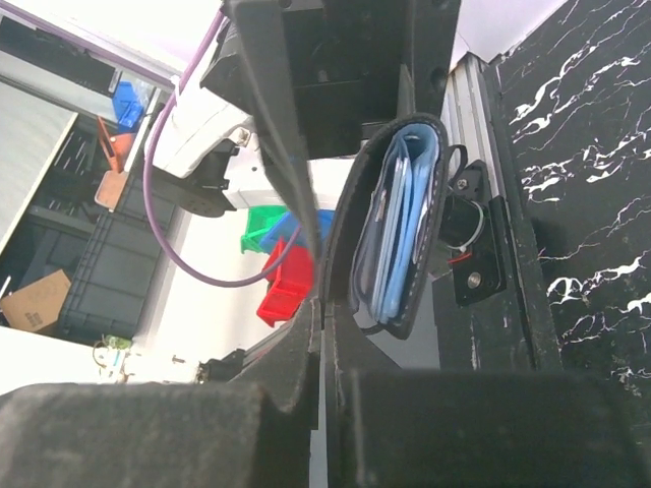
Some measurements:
Width of the card holder at [379, 243] please.
=> 32 mm
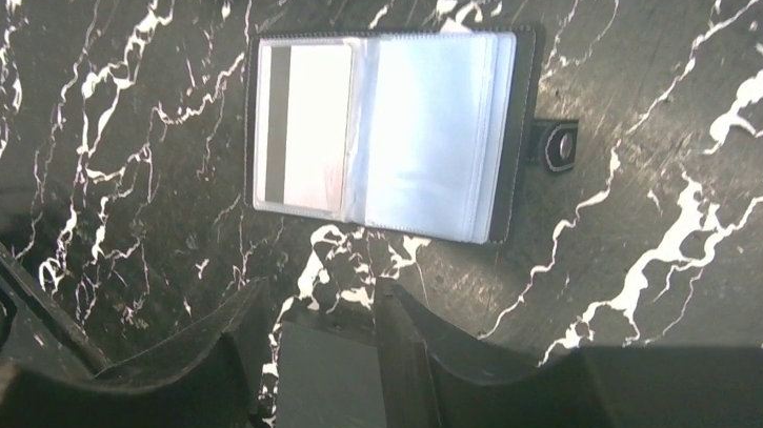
Width of the strap at [554, 133] please.
=> 20 mm
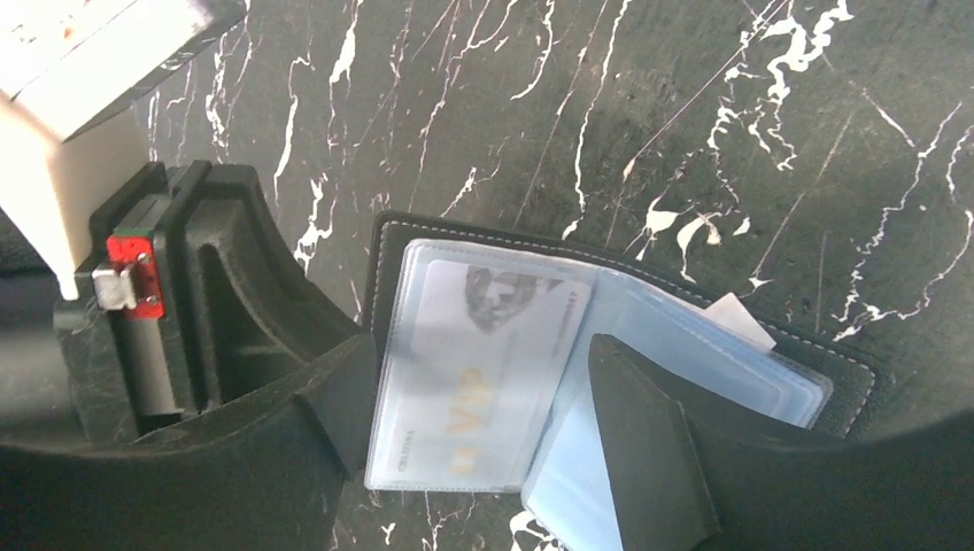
Width of the pale credit card at [485, 327] please.
=> 62 mm
